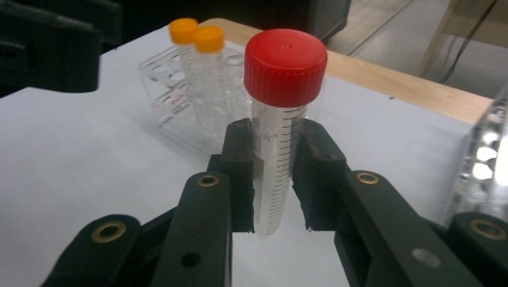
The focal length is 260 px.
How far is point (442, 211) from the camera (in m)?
0.21
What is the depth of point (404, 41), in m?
1.91
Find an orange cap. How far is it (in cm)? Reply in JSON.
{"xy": [183, 25], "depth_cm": 18.3}
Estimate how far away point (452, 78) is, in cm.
155.0
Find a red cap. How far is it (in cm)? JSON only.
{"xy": [286, 56], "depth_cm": 5.8}
